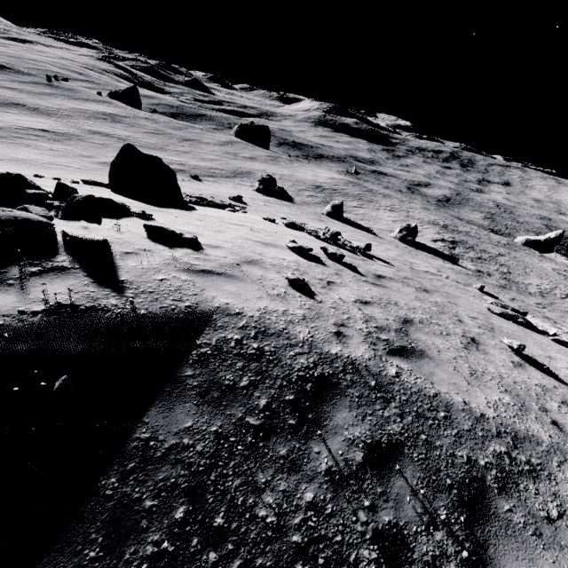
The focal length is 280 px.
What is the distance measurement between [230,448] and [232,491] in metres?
0.38

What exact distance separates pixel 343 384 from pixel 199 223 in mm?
7674

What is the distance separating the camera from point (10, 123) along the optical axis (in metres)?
42.4

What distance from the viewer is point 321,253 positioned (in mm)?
11398

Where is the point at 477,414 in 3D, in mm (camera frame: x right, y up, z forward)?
(2995, -2031, 4406)

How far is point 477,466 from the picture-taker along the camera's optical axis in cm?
372

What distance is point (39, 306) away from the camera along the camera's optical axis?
11.1ft

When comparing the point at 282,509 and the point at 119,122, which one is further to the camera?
the point at 119,122

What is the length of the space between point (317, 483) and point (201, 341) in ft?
7.20

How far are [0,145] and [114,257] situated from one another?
1676 inches

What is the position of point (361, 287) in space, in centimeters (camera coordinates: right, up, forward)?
(230, -12, 841)

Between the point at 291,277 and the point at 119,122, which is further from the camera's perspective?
the point at 119,122

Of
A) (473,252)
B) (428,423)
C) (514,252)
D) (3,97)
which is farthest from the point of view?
(3,97)

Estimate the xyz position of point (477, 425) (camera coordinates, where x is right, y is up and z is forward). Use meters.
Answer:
(2.90, -2.12, 4.25)

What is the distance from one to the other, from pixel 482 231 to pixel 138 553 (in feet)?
212

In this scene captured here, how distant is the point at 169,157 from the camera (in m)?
47.6

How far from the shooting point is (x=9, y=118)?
45375 millimetres

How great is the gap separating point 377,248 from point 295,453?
21090 mm

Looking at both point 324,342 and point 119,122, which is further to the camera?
point 119,122

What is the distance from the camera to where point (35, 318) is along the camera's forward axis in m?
3.21

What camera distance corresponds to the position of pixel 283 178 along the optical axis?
51.5m

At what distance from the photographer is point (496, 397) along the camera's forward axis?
511cm

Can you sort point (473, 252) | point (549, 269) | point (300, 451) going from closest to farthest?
point (300, 451), point (473, 252), point (549, 269)
